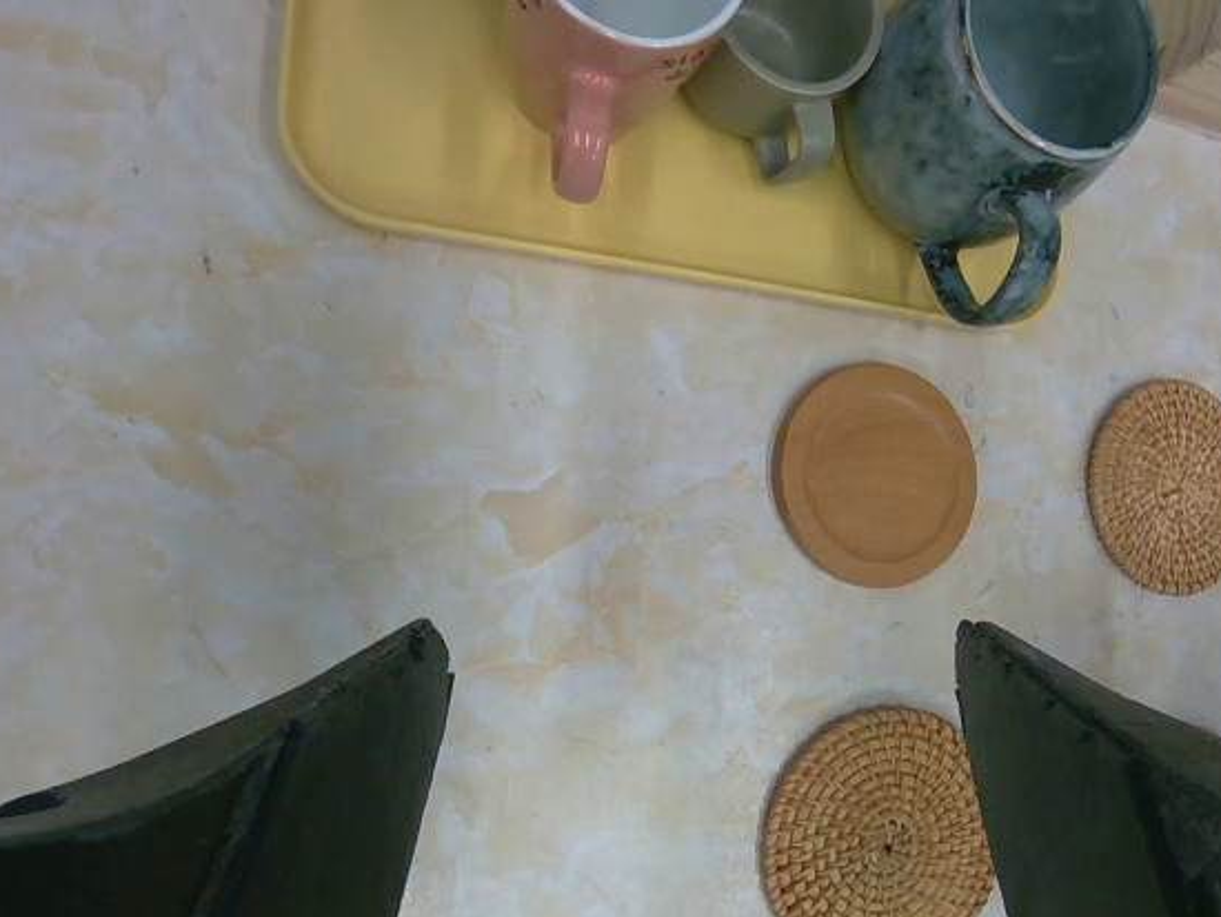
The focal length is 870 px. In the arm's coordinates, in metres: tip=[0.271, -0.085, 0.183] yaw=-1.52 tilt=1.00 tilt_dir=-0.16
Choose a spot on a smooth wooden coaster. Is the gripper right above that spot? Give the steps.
Smooth wooden coaster: pixel (875, 467)
Where the gripper would land: (561, 632)
Offset right in the image ≈ 0.123 m
Offset up in the image ≈ 0.065 m
Image right, in the arm's axes = (cos(yaw), sin(yaw)) = (cos(-1.52), sin(-1.52)) = (0.051, -0.999)
Image up, in the arm's axes = (-sin(yaw), cos(yaw)) = (0.999, 0.051)
Move = offset right * image right + offset up * image up = 0.123 * (0.051, -0.999) + 0.065 * (0.999, 0.051) = (0.071, -0.120) m
New position = tip + move = (0.271, -0.085) + (0.071, -0.120) = (0.342, -0.205) m
Distance to move = sqrt(0.071^2 + (-0.120)^2) = 0.139 m
Lined up (within 0.02 m)? 0.139 >= 0.02, so no
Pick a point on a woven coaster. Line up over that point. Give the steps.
Woven coaster: pixel (875, 860)
Where the gripper would land: (561, 632)
Offset right in the image ≈ 0.126 m
Offset up in the image ≈ -0.090 m
Image right, in the arm's axes = (cos(yaw), sin(yaw)) = (cos(-1.52), sin(-1.52)) = (0.051, -0.999)
Image up, in the arm's axes = (-sin(yaw), cos(yaw)) = (0.999, 0.051)
Move = offset right * image right + offset up * image up = 0.126 * (0.051, -0.999) + (-0.090) * (0.999, 0.051) = (-0.083, -0.130) m
New position = tip + move = (0.271, -0.085) + (-0.083, -0.130) = (0.188, -0.215) m
Distance to move = sqrt((-0.083)^2 + (-0.130)^2) = 0.154 m
Already lined up (within 0.02 m)? 0.154 >= 0.02, so no
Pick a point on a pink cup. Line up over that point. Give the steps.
Pink cup: pixel (600, 65)
Where the gripper would land: (561, 632)
Offset right in the image ≈ -0.004 m
Offset up in the image ≈ 0.159 m
Image right, in the arm's axes = (cos(yaw), sin(yaw)) = (cos(-1.52), sin(-1.52)) = (0.051, -0.999)
Image up, in the arm's axes = (-sin(yaw), cos(yaw)) = (0.999, 0.051)
Move = offset right * image right + offset up * image up = -0.004 * (0.051, -0.999) + 0.159 * (0.999, 0.051) = (0.159, 0.012) m
New position = tip + move = (0.271, -0.085) + (0.159, 0.012) = (0.430, -0.073) m
Distance to move = sqrt(0.159^2 + 0.012^2) = 0.159 m
Already lined up (within 0.02 m)? 0.159 >= 0.02, so no
